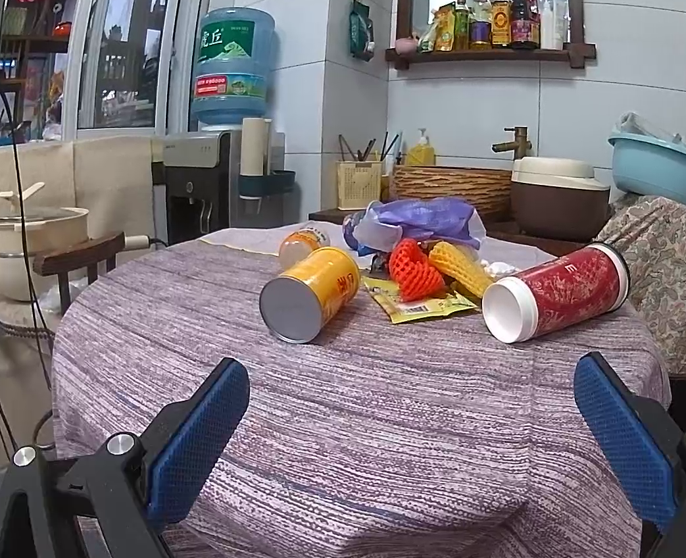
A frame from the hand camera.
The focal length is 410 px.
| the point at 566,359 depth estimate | 13.0 inches |
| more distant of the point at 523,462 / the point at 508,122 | the point at 508,122 |
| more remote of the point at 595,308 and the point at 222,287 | the point at 222,287 |
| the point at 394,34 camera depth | 54.0 inches |
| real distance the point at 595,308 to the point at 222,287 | 18.2 inches |
